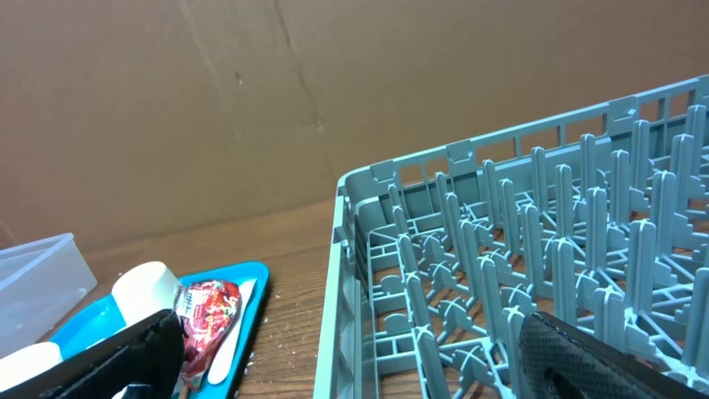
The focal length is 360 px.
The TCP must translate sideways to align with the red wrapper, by 6.2 inches to the left.
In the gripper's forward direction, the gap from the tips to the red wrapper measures 9.2 inches.
